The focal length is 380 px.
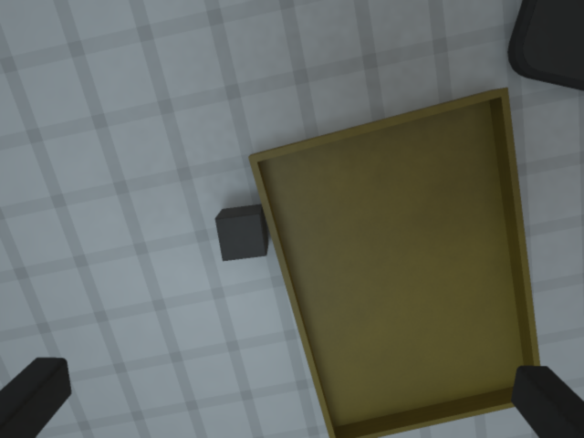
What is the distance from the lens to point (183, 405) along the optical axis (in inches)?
7.36

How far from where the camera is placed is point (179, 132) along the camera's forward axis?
0.509 ft

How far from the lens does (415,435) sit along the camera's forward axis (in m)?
0.193

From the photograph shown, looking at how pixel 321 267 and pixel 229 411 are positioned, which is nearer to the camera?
pixel 321 267

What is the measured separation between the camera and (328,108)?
0.504 feet

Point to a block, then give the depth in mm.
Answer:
[242, 233], 148 mm

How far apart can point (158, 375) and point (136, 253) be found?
0.202ft

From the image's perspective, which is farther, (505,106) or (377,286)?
(377,286)

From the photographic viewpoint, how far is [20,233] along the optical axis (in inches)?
6.49

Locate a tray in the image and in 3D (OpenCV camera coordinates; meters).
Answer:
[405,264], at (0.049, 0.020, 0.167)

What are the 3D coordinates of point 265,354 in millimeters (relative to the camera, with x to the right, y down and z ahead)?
(-13, 64, 181)

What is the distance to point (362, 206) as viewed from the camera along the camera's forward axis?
0.160 m

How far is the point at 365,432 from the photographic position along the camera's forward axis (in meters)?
0.180

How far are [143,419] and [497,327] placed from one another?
17.5 cm

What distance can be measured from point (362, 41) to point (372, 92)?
0.019 m

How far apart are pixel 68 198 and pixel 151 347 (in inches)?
3.00

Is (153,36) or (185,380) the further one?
(185,380)

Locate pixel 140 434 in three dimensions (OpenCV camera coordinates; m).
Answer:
(-0.075, 0.108, 0.191)

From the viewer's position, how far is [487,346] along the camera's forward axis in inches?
6.98
